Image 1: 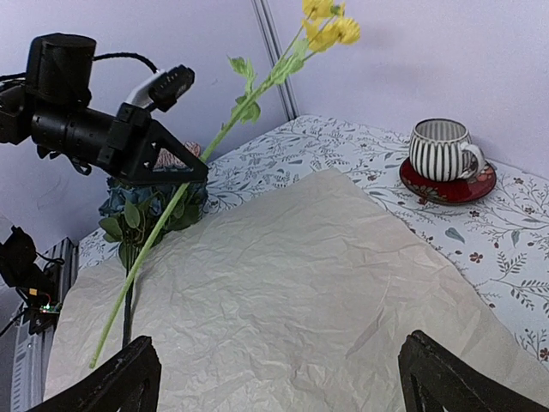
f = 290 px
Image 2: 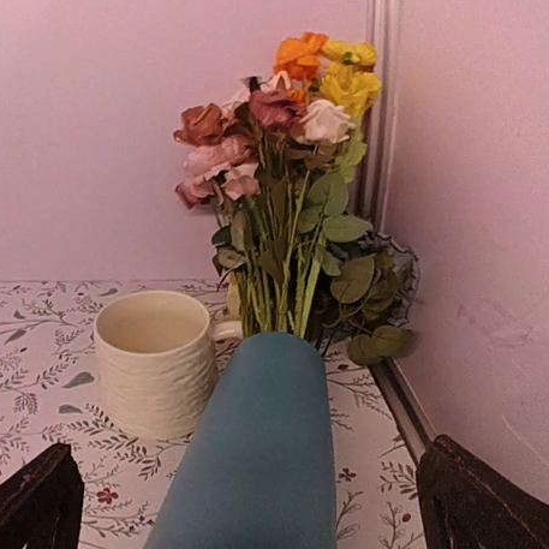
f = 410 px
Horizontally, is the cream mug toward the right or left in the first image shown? Right
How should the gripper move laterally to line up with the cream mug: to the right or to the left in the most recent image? Left
